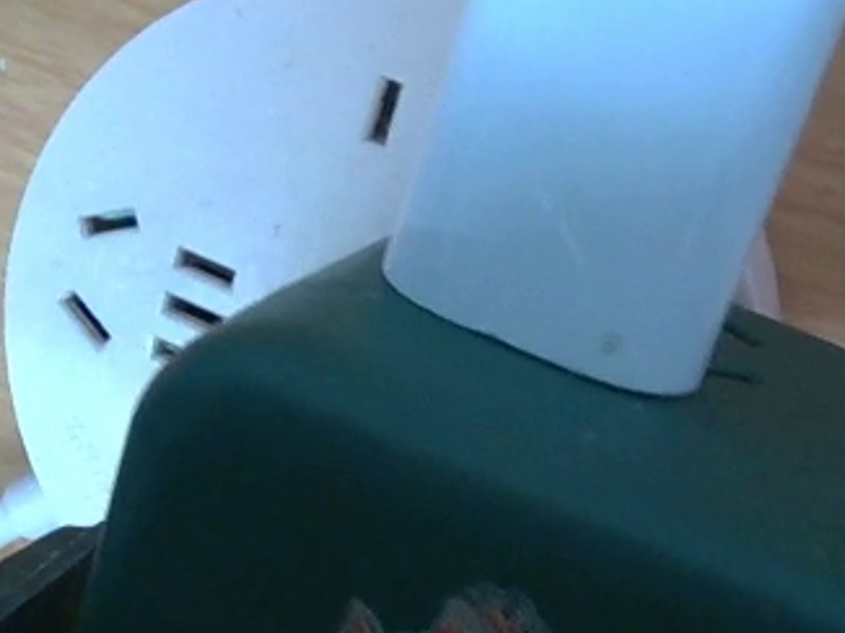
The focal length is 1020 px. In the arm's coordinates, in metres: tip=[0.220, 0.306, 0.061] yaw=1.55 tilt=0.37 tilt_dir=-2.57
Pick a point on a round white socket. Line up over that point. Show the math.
Round white socket: pixel (242, 149)
Where the gripper would land: (577, 580)
Gap right in the image ≈ -0.047 m
Gap up in the image ≈ 0.038 m
Image right, in the arm's axes = (cos(yaw), sin(yaw)) = (cos(1.55), sin(1.55)) = (0.021, 1.000)
Image up, in the arm's axes = (-sin(yaw), cos(yaw)) = (-1.000, 0.021)
Move = gap right × image right + gap up × image up = -0.047 × (0.021, 1.000) + 0.038 × (-1.000, 0.021) = (-0.039, -0.046) m
Goal = tip + move = (0.220, 0.306) + (-0.039, -0.046) = (0.181, 0.260) m
Distance to move = √((-0.039)² + (-0.046)²) = 0.060 m
Already lined up (within 0.02 m)? 0.060 ≥ 0.02, so no
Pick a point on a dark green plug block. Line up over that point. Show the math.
Dark green plug block: pixel (436, 590)
Where the gripper would land: (577, 580)
Gap right in the image ≈ 0.000 m
Gap up in the image ≈ 0.018 m
Image right, in the arm's axes = (cos(yaw), sin(yaw)) = (cos(1.55), sin(1.55)) = (0.021, 1.000)
Image up, in the arm's axes = (-sin(yaw), cos(yaw)) = (-1.000, 0.021)
Move = gap right × image right + gap up × image up = 0.000 × (0.021, 1.000) + 0.018 × (-1.000, 0.021) = (-0.018, 0.000) m
Goal = tip + move = (0.220, 0.306) + (-0.018, 0.000) = (0.202, 0.306) m
Distance to move = √((-0.018)² + 0.000²) = 0.018 m
Already lined up (within 0.02 m)? 0.018 < 0.02, so yes
